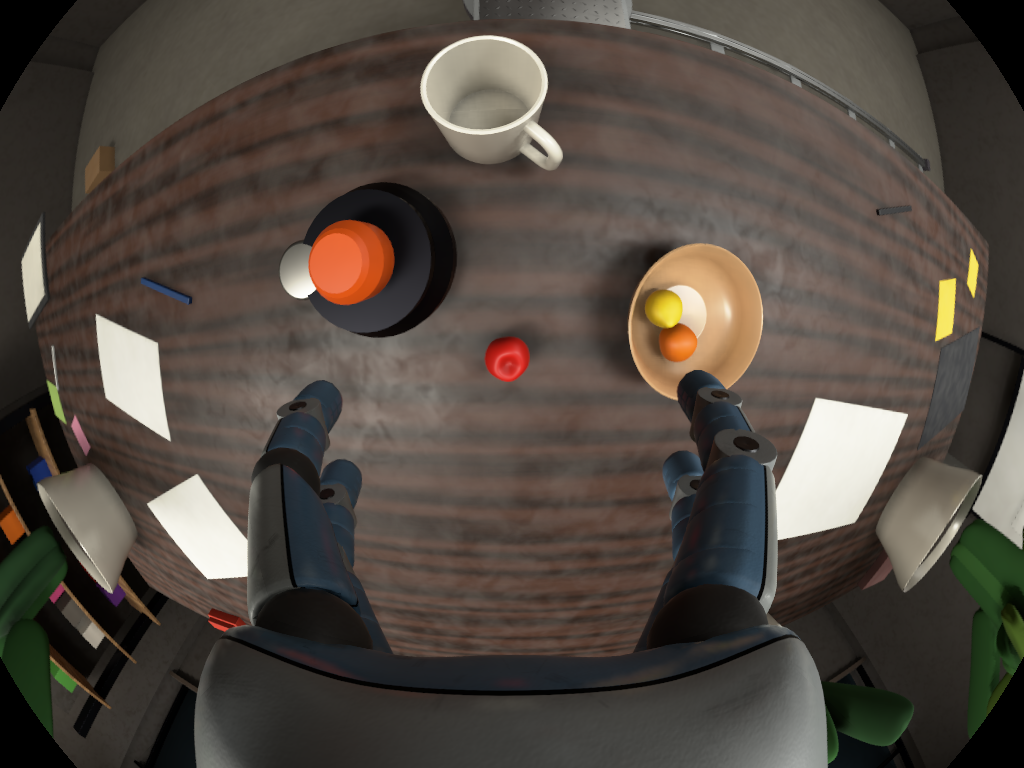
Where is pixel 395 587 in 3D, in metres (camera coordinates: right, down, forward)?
(-0.191, 0.334, 0.486)

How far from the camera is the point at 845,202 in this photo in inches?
10.69

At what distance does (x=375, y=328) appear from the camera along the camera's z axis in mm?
282

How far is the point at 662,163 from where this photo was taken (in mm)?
279

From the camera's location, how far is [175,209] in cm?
26.9

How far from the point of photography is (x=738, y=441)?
0.238 feet

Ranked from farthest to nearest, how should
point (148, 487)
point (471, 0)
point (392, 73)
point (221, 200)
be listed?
point (471, 0) → point (148, 487) → point (221, 200) → point (392, 73)

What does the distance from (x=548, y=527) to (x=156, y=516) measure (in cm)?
88.8

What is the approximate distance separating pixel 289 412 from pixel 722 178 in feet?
1.366

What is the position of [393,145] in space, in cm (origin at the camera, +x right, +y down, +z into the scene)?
(-11.6, -23.3, 27.2)

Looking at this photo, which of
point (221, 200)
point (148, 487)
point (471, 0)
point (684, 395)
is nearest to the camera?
point (684, 395)

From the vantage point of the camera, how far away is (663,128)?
265mm

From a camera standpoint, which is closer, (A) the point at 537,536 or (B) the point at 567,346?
(B) the point at 567,346

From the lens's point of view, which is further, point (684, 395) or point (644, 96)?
point (644, 96)

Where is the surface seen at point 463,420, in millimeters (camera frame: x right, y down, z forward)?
(-53, 40, 376)

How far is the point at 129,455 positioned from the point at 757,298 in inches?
43.16

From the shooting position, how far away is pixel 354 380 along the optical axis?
358mm

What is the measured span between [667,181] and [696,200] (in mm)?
37

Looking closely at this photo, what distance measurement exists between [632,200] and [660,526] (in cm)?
41.9

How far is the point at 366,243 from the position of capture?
21.9cm

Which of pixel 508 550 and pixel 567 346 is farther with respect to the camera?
pixel 508 550

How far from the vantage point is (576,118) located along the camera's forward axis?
0.265 meters

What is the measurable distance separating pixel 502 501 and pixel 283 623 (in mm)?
400
